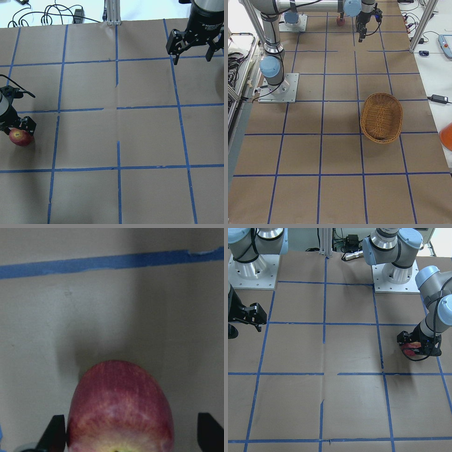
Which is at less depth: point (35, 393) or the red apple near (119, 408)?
the red apple near (119, 408)
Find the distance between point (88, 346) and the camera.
around 17.9 cm
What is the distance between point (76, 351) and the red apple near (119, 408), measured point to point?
around 6.7 cm
